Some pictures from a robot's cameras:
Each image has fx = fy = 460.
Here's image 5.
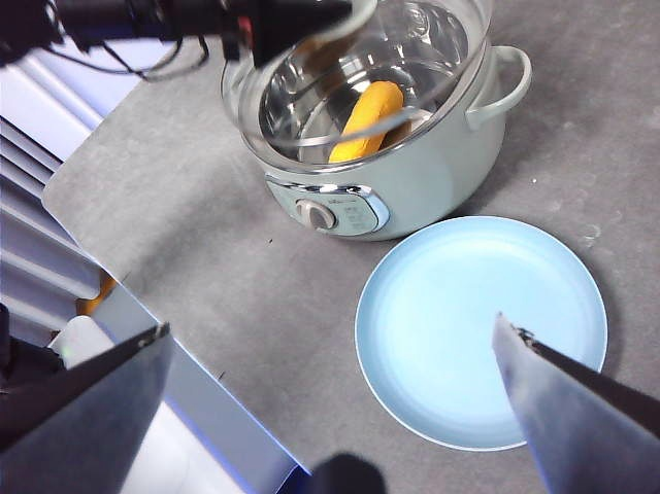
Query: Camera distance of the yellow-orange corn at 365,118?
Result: Somewhere near 45.4 centimetres.
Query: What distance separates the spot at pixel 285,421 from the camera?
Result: Its depth is about 43.0 centimetres.
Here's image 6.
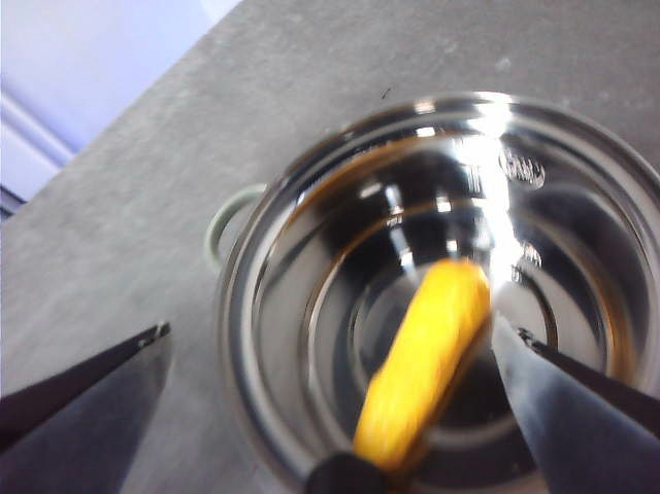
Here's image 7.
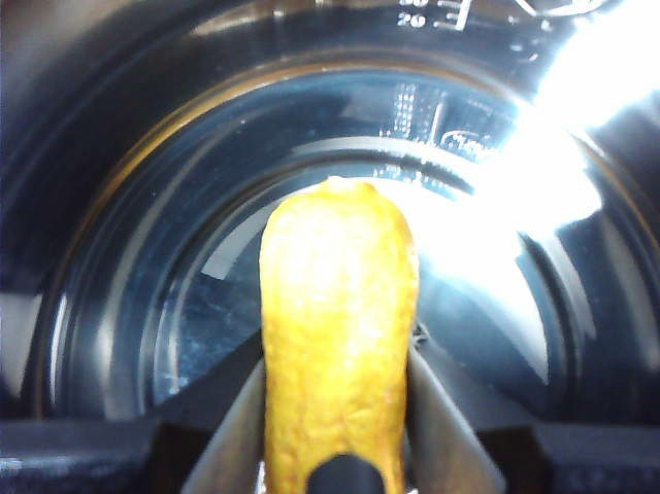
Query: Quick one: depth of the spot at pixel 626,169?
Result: The camera is 12.3 centimetres from the spot at pixel 626,169.
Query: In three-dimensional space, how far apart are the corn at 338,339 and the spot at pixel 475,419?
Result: They're about 2.9 centimetres apart.
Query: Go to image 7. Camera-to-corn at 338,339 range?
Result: 9.5 centimetres from the camera.
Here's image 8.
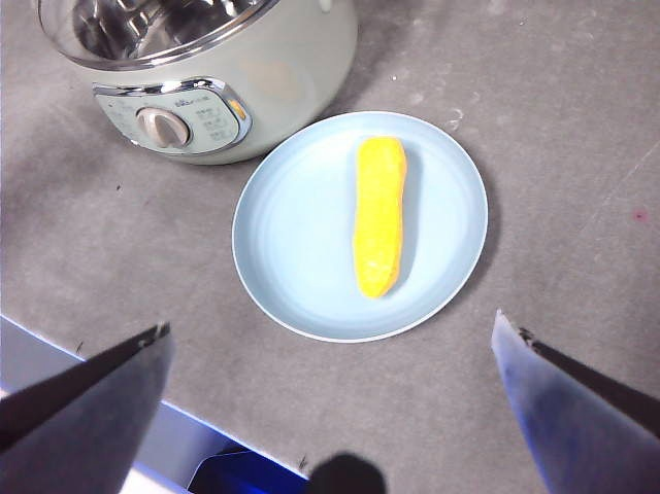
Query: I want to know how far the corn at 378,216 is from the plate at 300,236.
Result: It's about 7.7 centimetres.
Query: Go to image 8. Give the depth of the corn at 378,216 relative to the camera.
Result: 34.1 centimetres.
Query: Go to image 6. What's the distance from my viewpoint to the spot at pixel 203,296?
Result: Looks like 44.6 centimetres.
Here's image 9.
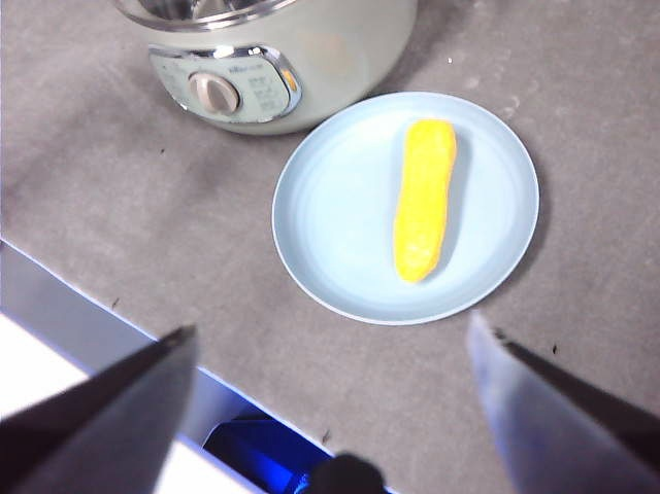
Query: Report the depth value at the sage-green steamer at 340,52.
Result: Roughly 35.4 centimetres from the viewpoint.
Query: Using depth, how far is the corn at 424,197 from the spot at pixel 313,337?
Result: The distance is about 13.1 centimetres.
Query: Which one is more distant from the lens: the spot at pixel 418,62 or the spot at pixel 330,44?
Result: Probably the spot at pixel 418,62.
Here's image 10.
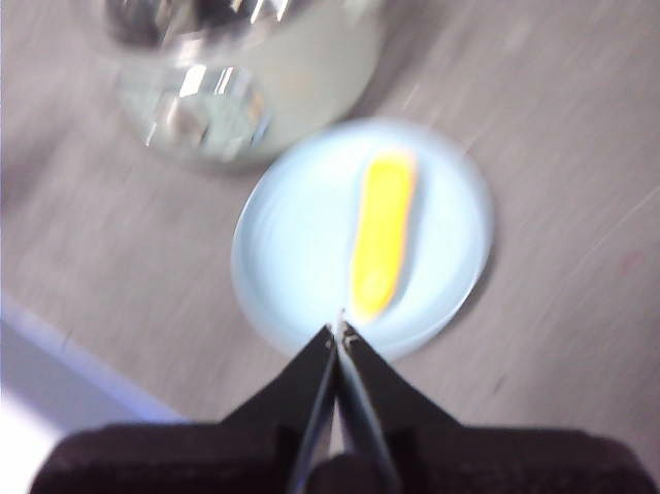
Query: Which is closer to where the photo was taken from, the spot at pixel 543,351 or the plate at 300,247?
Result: That would be the spot at pixel 543,351.
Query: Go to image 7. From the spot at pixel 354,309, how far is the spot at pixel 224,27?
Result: ~8.0 centimetres
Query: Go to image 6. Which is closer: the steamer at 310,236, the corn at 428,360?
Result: The corn is nearer.
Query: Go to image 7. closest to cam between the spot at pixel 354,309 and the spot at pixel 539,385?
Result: The spot at pixel 354,309.
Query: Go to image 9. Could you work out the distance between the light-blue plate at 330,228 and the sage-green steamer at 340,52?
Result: About 13.5 centimetres apart.
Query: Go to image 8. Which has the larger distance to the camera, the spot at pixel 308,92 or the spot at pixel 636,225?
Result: The spot at pixel 308,92, by depth.
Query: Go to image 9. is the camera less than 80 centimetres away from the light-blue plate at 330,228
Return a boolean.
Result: true
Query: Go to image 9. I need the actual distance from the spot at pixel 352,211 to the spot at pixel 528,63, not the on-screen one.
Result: Best guess: 20.2 centimetres.
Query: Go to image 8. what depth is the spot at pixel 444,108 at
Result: Looks like 41.2 centimetres.
